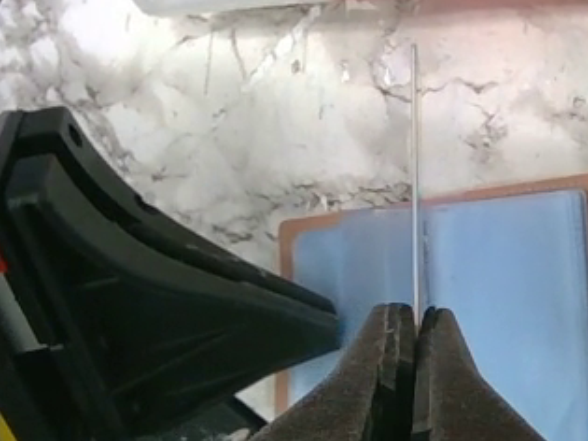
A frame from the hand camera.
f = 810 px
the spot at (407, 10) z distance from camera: 0.285 metres.
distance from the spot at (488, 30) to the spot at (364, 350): 0.169 metres.
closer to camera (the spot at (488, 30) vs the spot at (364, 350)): The spot at (364, 350).
